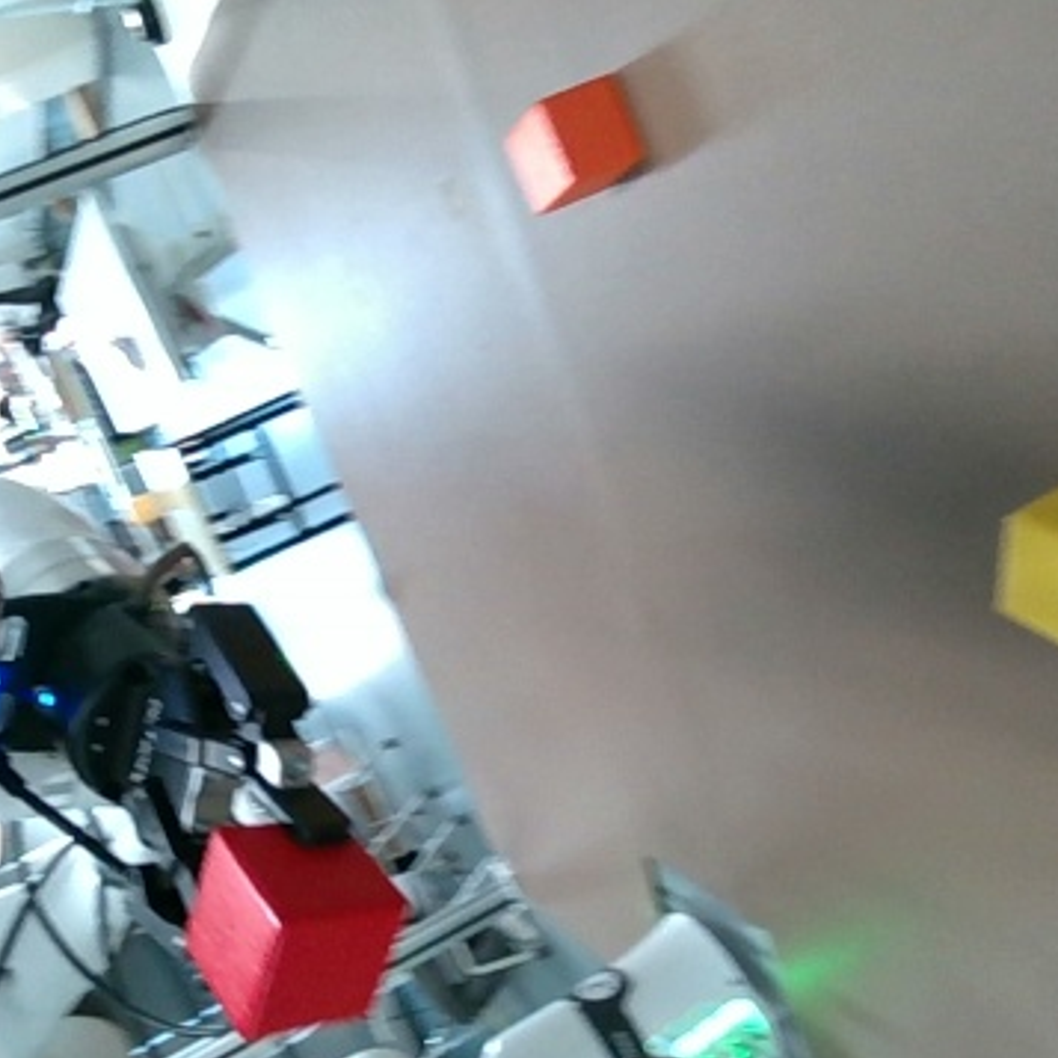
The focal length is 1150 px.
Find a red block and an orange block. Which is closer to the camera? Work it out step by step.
Red block: at (291, 926), depth ~ 39.1 cm
Orange block: at (576, 143), depth ~ 62.4 cm
Comparison: 39.1 < 62.4
Closer to the camera: red block
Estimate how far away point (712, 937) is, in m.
1.048
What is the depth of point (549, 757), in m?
1.272
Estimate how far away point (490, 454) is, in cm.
103.8
